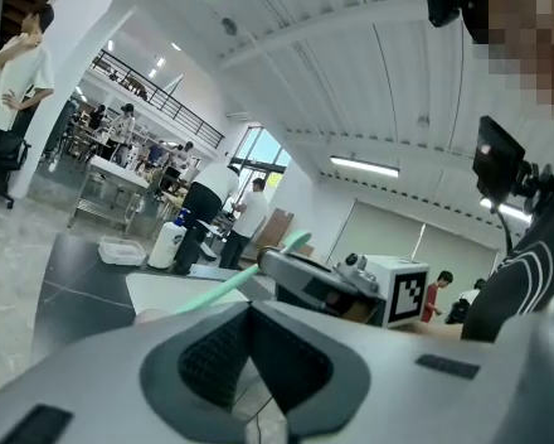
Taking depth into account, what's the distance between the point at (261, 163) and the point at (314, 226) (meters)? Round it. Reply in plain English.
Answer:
The direct distance between the point at (261, 163) and the point at (314, 226) works out to 2.3 metres.
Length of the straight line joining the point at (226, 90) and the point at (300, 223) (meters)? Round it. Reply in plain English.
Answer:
A straight line from the point at (226, 90) to the point at (300, 223) would be 3.2 metres long.
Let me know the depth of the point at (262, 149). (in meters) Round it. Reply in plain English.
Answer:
By my estimate, the point at (262, 149) is 5.2 metres from the camera.
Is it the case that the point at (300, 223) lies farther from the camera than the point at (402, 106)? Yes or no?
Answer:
yes
